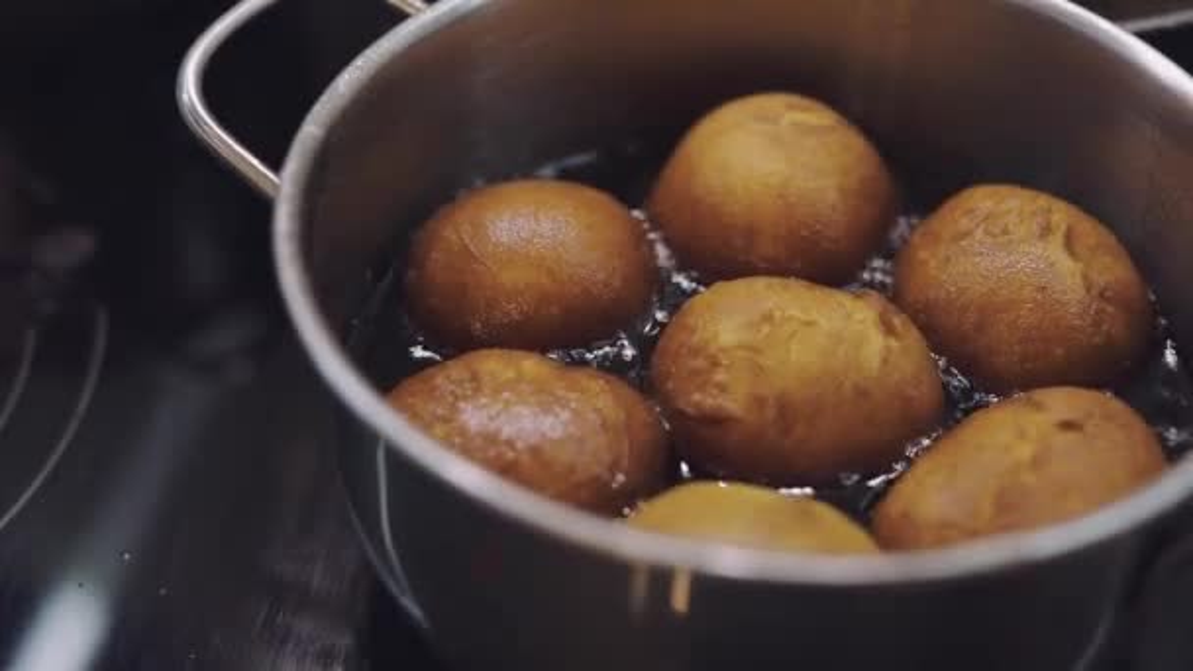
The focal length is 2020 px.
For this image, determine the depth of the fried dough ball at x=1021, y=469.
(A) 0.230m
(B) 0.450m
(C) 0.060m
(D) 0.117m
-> (B)
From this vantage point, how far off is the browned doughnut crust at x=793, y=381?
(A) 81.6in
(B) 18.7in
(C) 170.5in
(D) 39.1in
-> (B)
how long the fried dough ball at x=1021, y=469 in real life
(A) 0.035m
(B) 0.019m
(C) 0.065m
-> (C)
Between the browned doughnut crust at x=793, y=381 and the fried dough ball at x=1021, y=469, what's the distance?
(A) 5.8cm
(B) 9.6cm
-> (A)
